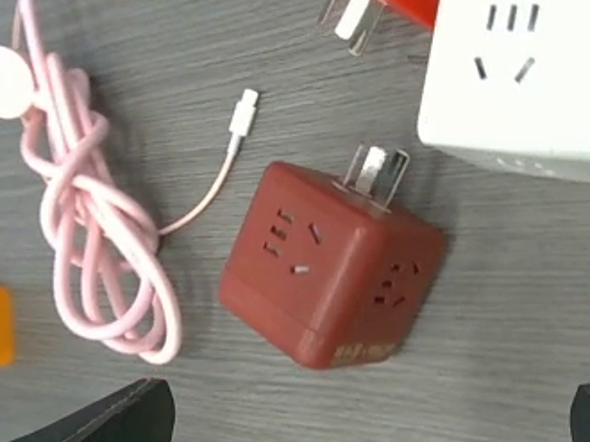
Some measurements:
remaining end effector advance to the red plug located at (331, 267)?
A: 79 millimetres B: 41 millimetres C: 153 millimetres
=> A
How far is the red plug located at (331, 267) displaced sideways from the gripper fingers? I need it in millimetres.
=> left: 14 millimetres
